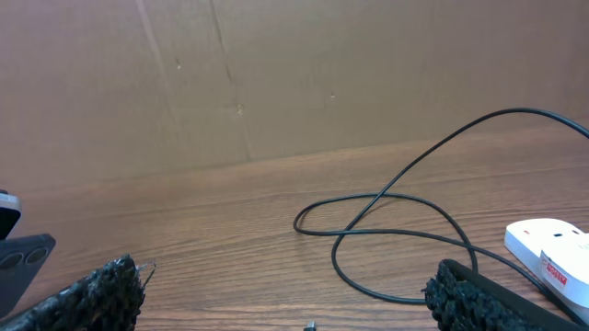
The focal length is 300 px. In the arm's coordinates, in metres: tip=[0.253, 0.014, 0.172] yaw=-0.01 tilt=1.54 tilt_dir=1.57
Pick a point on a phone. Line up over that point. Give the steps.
Phone: pixel (25, 252)
Spot straight below the gripper: below the image
Offset right in the image: about -0.198 m
Offset up in the image: about 0.087 m
Image right, in the arm's axes = (cos(yaw), sin(yaw)) = (cos(-0.01), sin(-0.01)) = (1.000, -0.010)
Image up, in the arm's axes = (-sin(yaw), cos(yaw)) = (0.010, 1.000)
Move = offset right * image right + offset up * image up = -0.198 * (1.000, -0.010) + 0.087 * (0.010, 1.000) = (-0.197, 0.089) m
Target = tip + move = (0.253, 0.014) + (-0.197, 0.089) = (0.056, 0.103) m
Distance to move = sqrt((-0.197)^2 + 0.089^2) = 0.216 m
Lined up already (within 0.02 m)? 0.216 >= 0.02, so no
